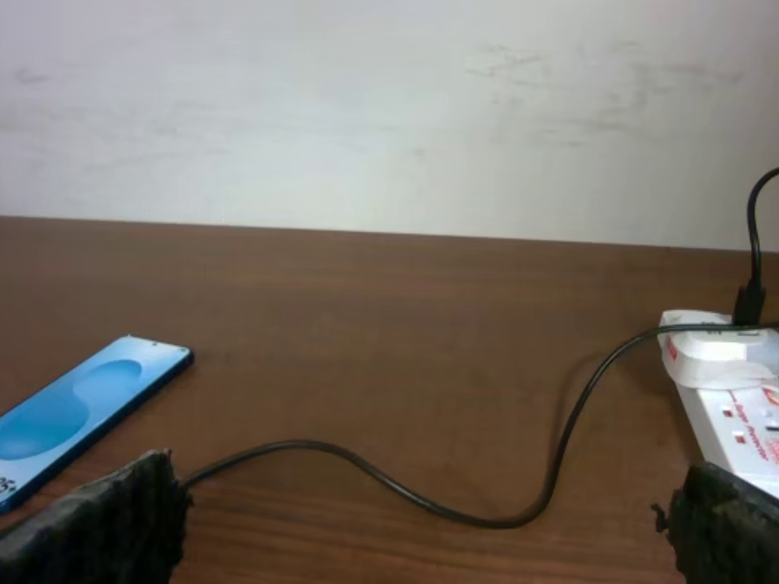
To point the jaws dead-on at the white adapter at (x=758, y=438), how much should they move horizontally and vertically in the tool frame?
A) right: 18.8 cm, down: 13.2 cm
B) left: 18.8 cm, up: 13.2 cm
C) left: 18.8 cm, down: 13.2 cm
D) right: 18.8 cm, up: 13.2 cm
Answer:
A)
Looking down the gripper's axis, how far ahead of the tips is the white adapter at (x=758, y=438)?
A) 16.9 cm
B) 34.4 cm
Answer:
A)
